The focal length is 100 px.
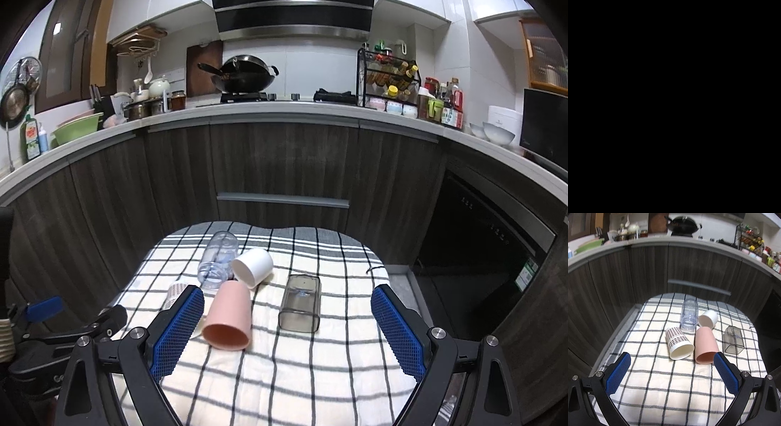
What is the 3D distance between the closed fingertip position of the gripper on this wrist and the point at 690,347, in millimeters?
160

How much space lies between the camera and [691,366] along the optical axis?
0.916ft

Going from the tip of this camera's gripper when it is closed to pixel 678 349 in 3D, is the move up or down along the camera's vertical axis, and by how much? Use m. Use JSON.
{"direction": "down", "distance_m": 0.041}

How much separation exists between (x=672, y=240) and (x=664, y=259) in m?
0.188

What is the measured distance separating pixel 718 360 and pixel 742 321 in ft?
1.545

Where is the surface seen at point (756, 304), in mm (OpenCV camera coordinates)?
(836, -165, 767)

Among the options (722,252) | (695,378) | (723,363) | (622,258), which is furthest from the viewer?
(622,258)

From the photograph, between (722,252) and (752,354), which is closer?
(752,354)

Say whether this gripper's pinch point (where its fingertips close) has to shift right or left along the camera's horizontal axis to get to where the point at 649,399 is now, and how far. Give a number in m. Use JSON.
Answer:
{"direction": "left", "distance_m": 0.063}

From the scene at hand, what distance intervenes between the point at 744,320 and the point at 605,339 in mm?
1015

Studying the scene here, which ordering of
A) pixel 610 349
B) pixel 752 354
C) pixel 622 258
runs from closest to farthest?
pixel 752 354 → pixel 622 258 → pixel 610 349

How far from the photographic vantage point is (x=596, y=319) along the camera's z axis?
22.37 inches

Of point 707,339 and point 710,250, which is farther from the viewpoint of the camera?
point 710,250

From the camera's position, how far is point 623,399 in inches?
6.81

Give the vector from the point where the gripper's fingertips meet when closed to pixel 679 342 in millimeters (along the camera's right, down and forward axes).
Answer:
(17, 20, 135)

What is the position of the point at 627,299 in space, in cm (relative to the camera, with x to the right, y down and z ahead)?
(-48.1, -20.9, 95.2)

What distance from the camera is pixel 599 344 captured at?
0.623 meters

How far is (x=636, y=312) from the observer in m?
1.126

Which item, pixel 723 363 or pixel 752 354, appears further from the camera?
pixel 752 354

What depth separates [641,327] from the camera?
14.91 inches

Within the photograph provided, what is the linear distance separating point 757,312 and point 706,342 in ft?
3.197

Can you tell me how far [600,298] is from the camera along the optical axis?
57.5cm

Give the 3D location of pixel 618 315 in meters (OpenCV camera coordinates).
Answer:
(-0.528, -0.043, 0.839)

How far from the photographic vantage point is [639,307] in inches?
45.72

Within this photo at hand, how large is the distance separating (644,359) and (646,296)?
2.816ft

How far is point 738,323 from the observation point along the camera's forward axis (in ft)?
1.418

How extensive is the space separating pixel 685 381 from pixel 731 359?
0.607ft
